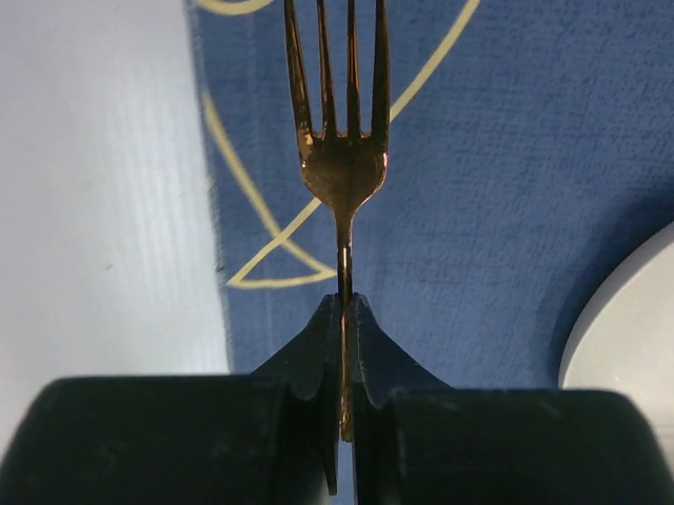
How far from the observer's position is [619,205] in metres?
0.183

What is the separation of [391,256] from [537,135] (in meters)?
0.079

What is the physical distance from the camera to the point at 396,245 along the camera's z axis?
18.8 centimetres

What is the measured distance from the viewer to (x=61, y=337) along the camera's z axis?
20.6 cm

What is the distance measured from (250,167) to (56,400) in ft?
0.467

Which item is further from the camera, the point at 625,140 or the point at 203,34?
the point at 625,140

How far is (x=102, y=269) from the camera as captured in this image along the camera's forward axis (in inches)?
7.40

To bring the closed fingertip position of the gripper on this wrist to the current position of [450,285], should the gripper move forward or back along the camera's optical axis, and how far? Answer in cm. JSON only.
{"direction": "forward", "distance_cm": 5.0}

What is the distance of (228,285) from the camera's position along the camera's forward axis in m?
0.194

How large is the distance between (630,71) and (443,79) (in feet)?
0.235

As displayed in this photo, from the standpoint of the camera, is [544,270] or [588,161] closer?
[588,161]

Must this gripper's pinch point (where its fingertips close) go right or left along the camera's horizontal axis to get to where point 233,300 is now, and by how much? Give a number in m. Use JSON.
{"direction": "left", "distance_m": 0.053}

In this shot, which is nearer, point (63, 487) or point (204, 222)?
point (63, 487)

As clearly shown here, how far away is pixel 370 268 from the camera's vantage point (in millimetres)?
193

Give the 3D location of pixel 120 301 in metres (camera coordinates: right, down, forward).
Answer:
(-0.107, 0.023, 0.197)

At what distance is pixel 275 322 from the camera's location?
0.206 meters

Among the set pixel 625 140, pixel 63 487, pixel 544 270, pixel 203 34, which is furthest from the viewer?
pixel 544 270

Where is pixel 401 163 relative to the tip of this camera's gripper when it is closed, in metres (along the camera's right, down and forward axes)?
(0.023, -0.056, 0.020)

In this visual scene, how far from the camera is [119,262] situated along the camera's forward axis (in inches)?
7.34

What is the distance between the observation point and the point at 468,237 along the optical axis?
0.188m

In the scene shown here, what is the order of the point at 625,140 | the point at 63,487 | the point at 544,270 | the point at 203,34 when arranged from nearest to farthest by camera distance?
the point at 63,487
the point at 203,34
the point at 625,140
the point at 544,270

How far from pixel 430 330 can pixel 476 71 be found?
0.124 metres

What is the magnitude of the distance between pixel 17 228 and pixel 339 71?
0.153 m

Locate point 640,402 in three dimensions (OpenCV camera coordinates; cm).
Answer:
(18.0, 9.0, 24.5)

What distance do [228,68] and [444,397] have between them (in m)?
0.149

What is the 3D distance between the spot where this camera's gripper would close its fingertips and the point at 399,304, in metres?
0.062

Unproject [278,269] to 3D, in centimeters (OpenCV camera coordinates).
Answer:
(-3.0, 0.8, 19.1)
